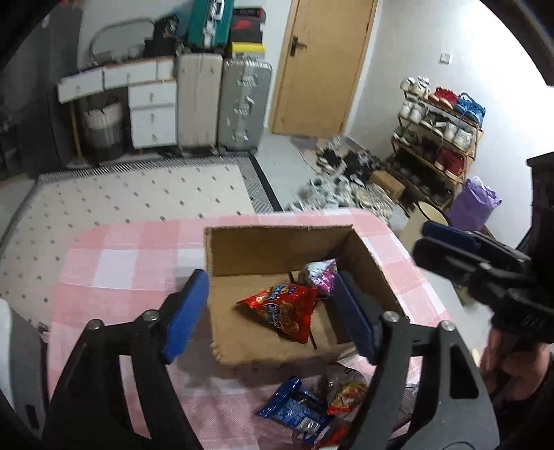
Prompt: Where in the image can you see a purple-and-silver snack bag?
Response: x=320, y=273

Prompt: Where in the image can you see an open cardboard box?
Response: x=277, y=229

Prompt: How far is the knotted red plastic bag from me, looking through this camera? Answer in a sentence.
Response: I don't see a knotted red plastic bag.

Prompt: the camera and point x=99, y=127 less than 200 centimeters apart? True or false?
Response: true

